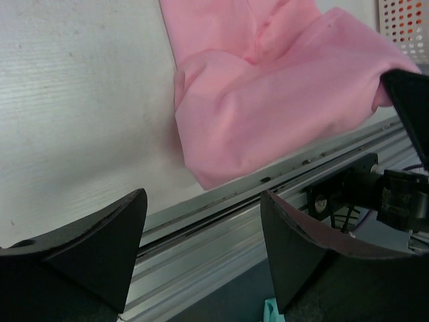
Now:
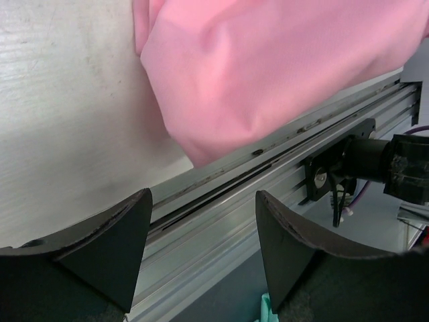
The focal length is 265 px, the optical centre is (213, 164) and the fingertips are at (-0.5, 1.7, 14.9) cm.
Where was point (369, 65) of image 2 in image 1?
[327, 127]
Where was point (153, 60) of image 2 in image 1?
[182, 118]
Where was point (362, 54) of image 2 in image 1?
[321, 119]
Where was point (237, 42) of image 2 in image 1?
[239, 106]
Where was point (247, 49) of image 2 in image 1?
[245, 112]
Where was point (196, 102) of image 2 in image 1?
[206, 147]
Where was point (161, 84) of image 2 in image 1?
[185, 134]
